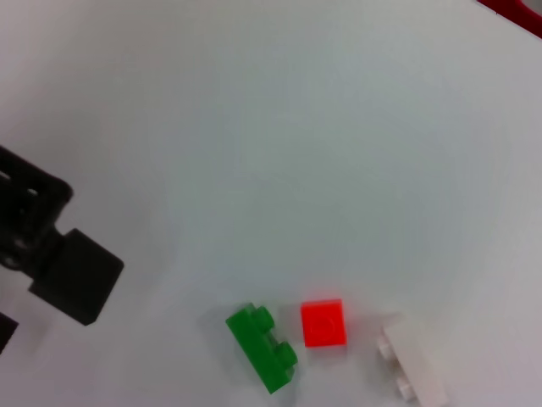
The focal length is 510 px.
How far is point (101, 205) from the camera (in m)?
0.216
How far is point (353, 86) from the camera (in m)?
0.201
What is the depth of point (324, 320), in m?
0.193
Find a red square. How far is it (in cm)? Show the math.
Pixel: (324, 330)
Endpoints: (321, 301), (325, 345)
Size in the image = sqrt((325 - 321)^2 + (345 - 301)^2) = 44 px
True size: about 1.6 cm
Depth = focal length * true size / size in the image = 510 * 1.6 / 44 = 18.5 cm
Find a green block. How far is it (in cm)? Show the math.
Pixel: (273, 359)
Endpoints: (242, 309), (287, 381)
Size in the image = sqrt((287 - 242)^2 + (381 - 309)^2) = 85 px
True size: about 3.1 cm
Depth = focal length * true size / size in the image = 510 * 3.1 / 85 = 18.6 cm
